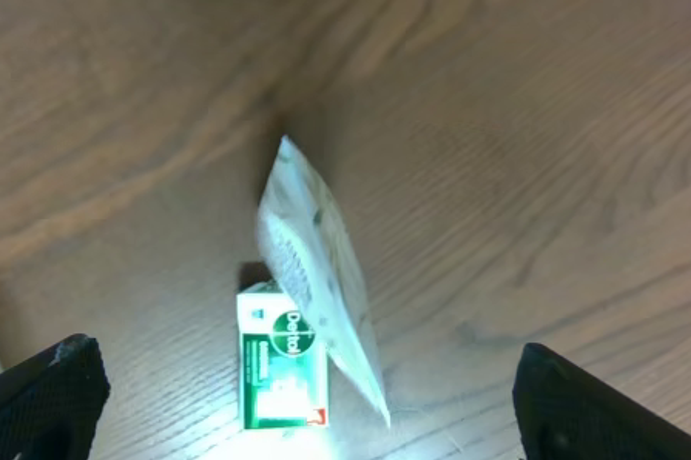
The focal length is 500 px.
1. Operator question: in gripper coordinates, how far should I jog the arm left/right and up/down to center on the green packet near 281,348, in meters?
Go 0.014 m left and 0.140 m down.
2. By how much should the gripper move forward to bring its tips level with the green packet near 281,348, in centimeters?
Estimated 17.0 cm.
